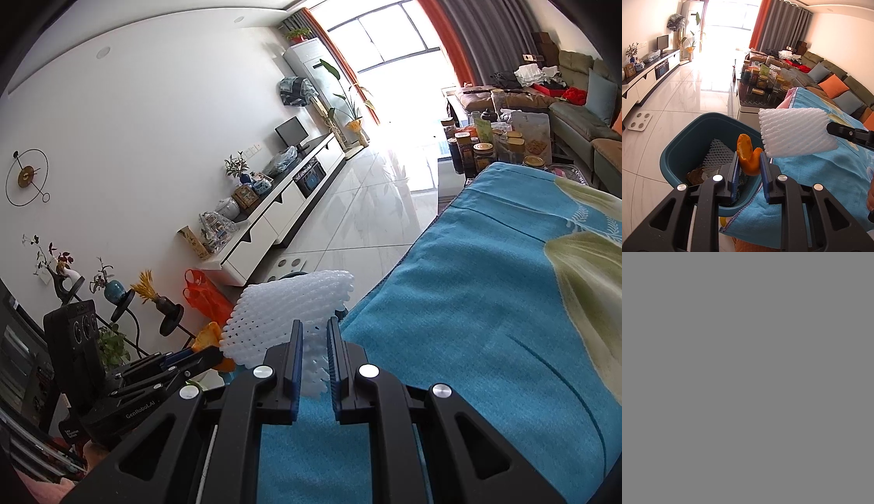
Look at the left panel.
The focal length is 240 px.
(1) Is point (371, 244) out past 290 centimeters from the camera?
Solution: No
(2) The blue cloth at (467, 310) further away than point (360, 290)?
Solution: No
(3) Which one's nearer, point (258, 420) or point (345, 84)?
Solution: Point (258, 420)
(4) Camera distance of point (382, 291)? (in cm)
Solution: 19.9 centimeters
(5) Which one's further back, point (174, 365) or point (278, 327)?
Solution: Point (174, 365)
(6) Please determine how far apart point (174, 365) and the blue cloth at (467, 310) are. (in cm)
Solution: 26.8 centimeters
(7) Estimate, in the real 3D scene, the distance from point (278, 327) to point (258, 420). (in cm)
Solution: 9.0 centimeters
